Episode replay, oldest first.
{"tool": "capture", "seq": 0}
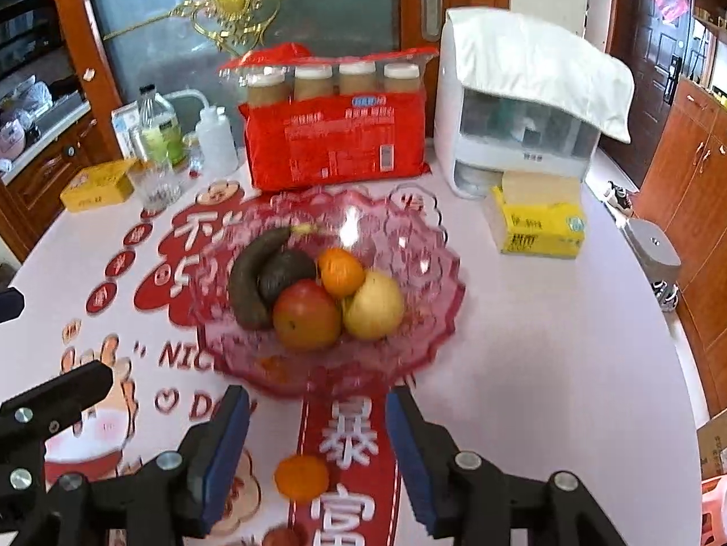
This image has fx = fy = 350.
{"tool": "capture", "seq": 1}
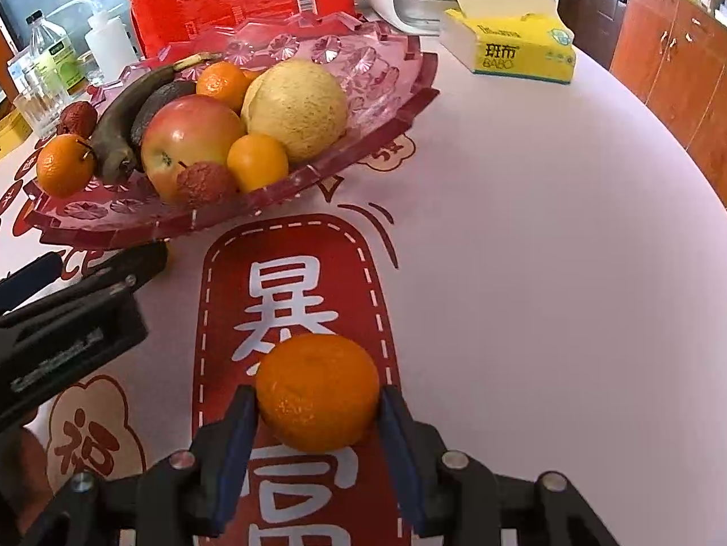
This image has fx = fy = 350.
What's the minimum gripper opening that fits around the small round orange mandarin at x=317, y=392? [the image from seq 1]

4.1 cm.

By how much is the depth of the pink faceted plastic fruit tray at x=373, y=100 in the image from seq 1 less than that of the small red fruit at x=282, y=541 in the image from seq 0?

3.7 cm.

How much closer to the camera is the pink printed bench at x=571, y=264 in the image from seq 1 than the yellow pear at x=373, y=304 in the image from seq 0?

15.3 cm.

